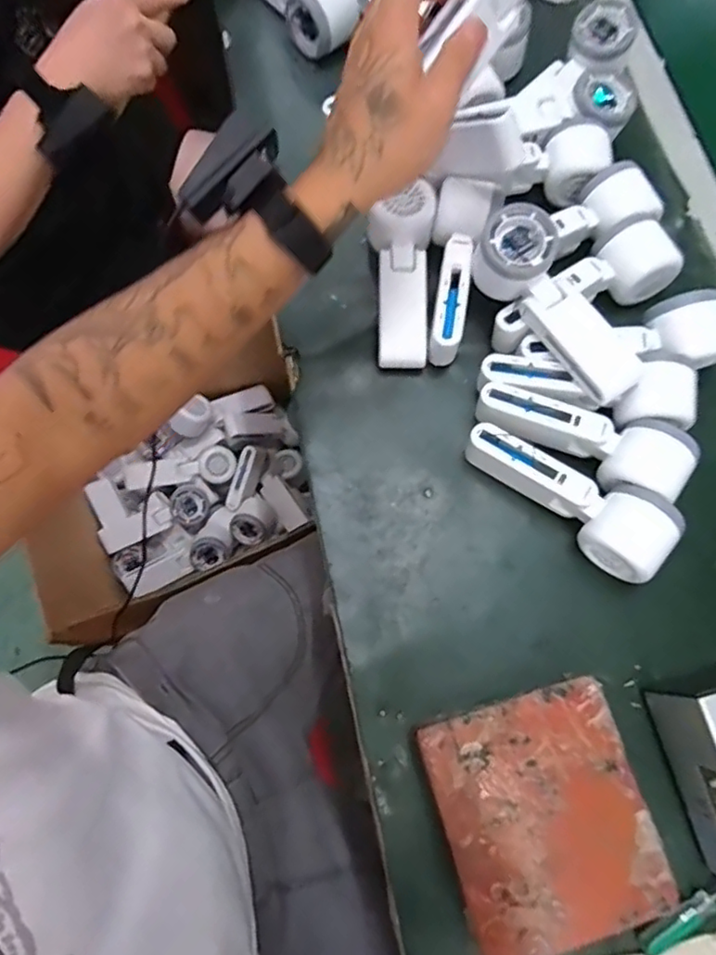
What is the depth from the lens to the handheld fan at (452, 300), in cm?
51.2
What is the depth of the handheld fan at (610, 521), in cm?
46.4
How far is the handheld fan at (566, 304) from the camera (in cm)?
46.0
